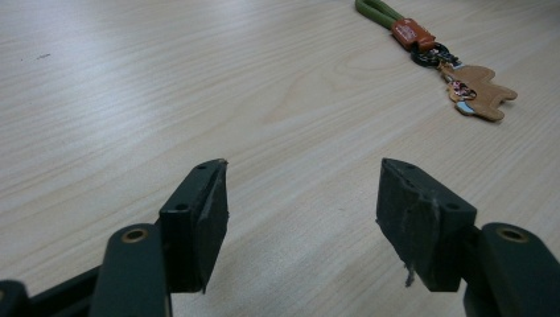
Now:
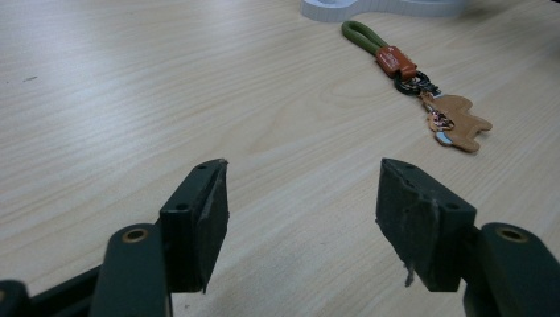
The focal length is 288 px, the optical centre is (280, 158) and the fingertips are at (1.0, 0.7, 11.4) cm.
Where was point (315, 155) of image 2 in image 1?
[331, 124]
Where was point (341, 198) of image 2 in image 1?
[359, 166]
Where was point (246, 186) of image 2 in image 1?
[261, 155]
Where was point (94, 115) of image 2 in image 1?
[107, 89]
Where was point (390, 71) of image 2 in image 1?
[406, 44]
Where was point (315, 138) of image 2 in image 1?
[330, 108]
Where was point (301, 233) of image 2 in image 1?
[319, 199]
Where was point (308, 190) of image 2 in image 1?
[325, 158]
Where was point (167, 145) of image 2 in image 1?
[179, 117]
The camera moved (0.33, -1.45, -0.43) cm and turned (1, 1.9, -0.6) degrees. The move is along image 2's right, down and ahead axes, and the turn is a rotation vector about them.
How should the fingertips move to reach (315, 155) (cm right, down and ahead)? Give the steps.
Same point in image 1: (331, 124)
Lens distortion: small
Corrected for the turn = (331, 124) rotated by (-1, -1.9, 0.6) degrees = (321, 130)
Disparity in y = 130 - 155 = -25 px
Pixels from centre = 130 - 158 = -28 px
Depth = (focal length × move down - pixels from centre × move ahead) / disparity = (288 × (-1.45) - (-28) × (-0.43)) / (-25) = (-417.6 - 12.04) / (-25) = -429.64 / (-25) = 17.2 cm
Right of the camera = (x - centre x) × depth / focal length = (315 - 280) × 17.2 / 288 = 2.1 cm
Down from the camera = (y - centre y) × depth / focal length = (155 - 158) × 17.2 / 288 = -0.2 cm
From the fingertips = (right, down, depth) - fingertips = (2.1, -0.2, 17.2) - (1.0, 0.7, 11.4) = (1.1, -0.9, 5.8) cm
Between the fingers? no
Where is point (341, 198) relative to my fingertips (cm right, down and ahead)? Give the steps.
Same point in image 1: (359, 166)
Lens distortion: small
Corrected for the turn = (359, 166) rotated by (-1, -1.9, 0.6) degrees = (349, 172)
Disparity in y = 172 - 198 = -26 px
Pixels from centre = 172 - 158 = 14 px
Depth = (focal length × move down - pixels from centre × move ahead) / disparity = (288 × (-1.45) - 14 × (-0.43)) / (-26) = (-417.6 - (-6.02)) / (-26) = -411.58 / (-26) = 15.8 cm
Right of the camera = (x - centre x) × depth / focal length = (341 - 280) × 15.8 / 288 = 3.3 cm
Down from the camera = (y - centre y) × depth / focal length = (198 - 158) × 15.8 / 288 = 2.2 cm
From the fingertips = (right, down, depth) - fingertips = (3.3, 2.2, 15.8) - (1.0, 0.7, 11.4) = (2.3, 1.5, 4.4) cm
Between the fingers? no
